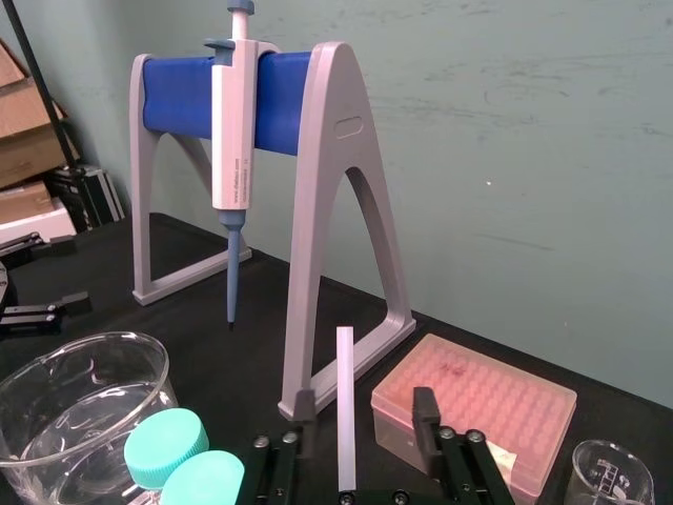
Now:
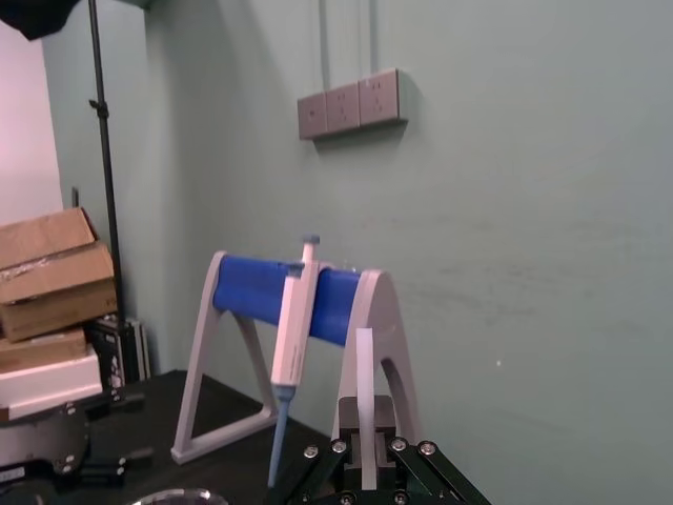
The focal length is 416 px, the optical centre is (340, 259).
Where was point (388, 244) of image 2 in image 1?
[364, 48]
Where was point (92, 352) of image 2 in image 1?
[60, 206]
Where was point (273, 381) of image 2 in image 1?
[216, 206]
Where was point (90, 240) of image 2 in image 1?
[19, 77]
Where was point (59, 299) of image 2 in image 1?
[5, 149]
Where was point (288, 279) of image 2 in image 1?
[216, 67]
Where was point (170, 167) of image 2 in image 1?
out of view
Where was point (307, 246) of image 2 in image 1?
[236, 18]
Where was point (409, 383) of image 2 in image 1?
[384, 200]
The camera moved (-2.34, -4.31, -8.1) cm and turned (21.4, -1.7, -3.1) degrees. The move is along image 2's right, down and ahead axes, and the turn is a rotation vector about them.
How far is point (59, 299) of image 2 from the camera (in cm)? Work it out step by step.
In image 1: (5, 149)
Lens distortion: small
Corrected for the turn = (5, 149) rotated by (-21.4, 1.7, 3.1) degrees = (38, 291)
Parallax in x = 38 - 59 = -21 px
Pixels from centre = 38 - 340 = -302 px
Depth = (focal length * move right - pixels from centre * move ahead) / parallax = (416 * (-2.34) - (-302) * (-8.1)) / (-21) = (-973.44 - 2446.2) / (-21) = -3419.64 / (-21) = 162.8 cm
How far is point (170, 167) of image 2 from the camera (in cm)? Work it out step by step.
In image 1: out of view, so can't triangulate
Estimated depth ~ 139.6 cm
